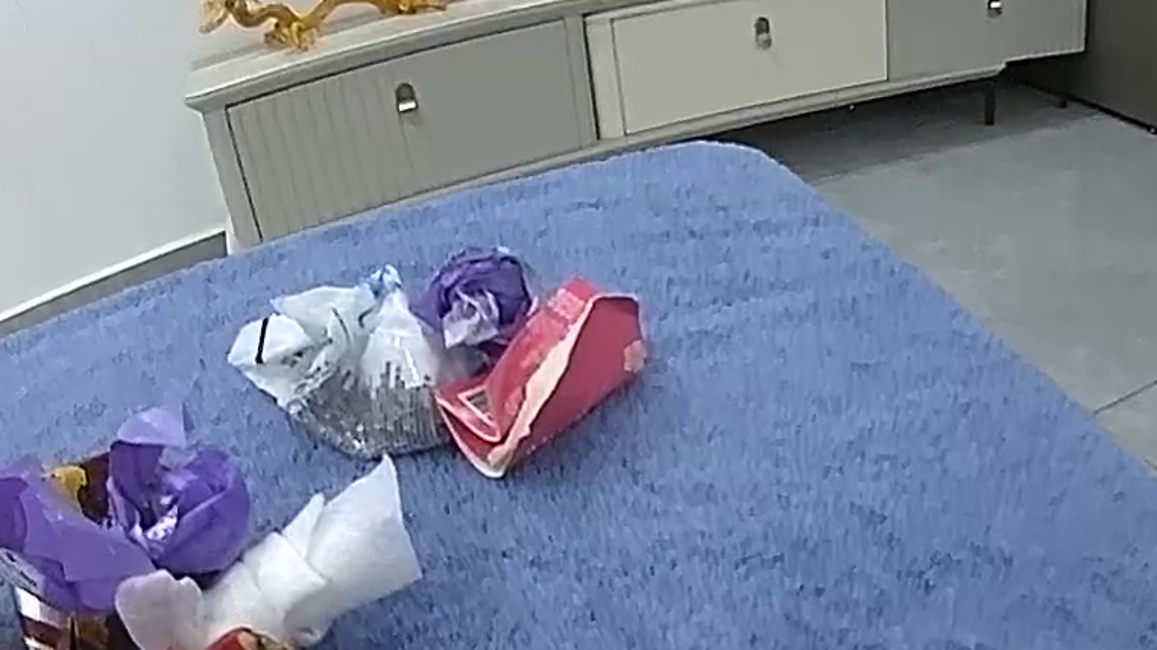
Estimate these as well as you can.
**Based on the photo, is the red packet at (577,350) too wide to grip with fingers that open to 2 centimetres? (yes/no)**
yes

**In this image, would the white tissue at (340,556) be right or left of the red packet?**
left

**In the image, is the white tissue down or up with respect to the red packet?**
down

